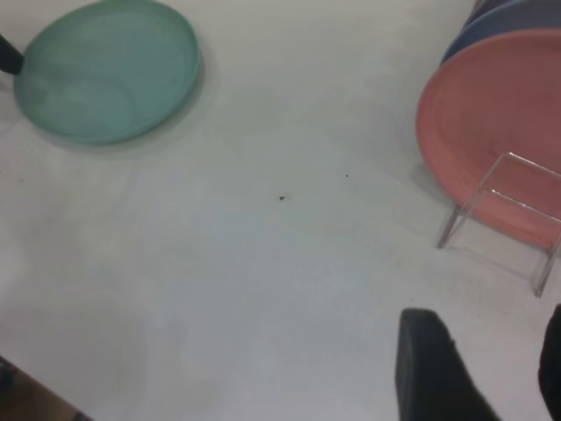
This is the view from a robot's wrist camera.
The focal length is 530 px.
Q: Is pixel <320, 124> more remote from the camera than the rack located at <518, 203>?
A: yes
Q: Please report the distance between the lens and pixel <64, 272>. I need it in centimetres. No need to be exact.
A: 49 centimetres
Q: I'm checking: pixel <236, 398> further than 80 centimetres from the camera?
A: no
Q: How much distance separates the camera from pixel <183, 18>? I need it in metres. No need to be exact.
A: 0.62 metres
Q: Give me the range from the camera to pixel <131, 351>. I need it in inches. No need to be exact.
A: 18 inches
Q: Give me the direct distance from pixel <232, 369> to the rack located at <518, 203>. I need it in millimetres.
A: 275 millimetres
